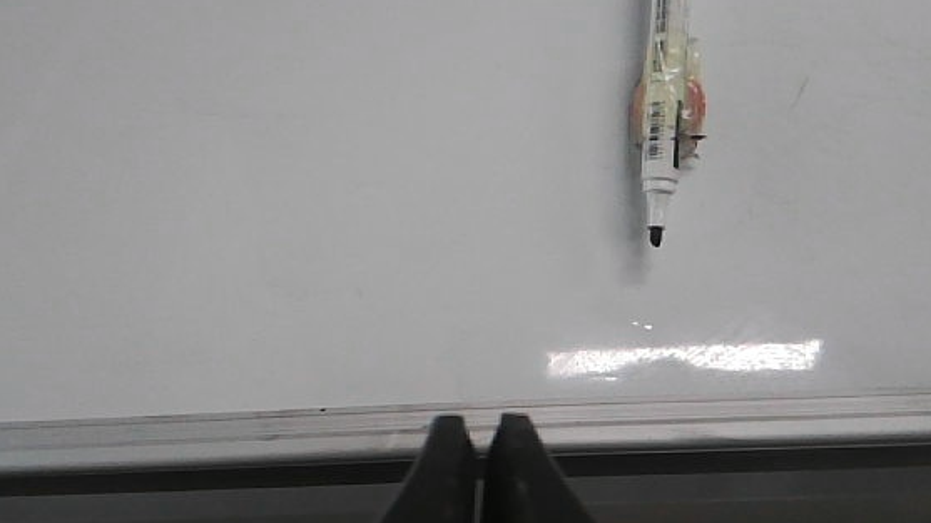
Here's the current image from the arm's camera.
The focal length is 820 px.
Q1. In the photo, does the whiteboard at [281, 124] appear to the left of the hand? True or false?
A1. true

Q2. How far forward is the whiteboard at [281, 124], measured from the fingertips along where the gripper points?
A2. 0.249m

